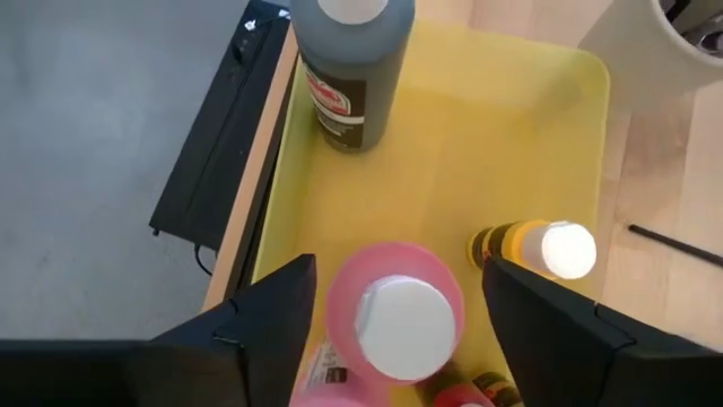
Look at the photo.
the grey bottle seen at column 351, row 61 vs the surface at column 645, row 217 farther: the surface at column 645, row 217
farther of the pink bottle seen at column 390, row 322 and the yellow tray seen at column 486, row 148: the yellow tray
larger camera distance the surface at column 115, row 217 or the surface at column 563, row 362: the surface at column 115, row 217
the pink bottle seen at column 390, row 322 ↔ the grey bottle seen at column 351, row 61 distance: 10 centimeters
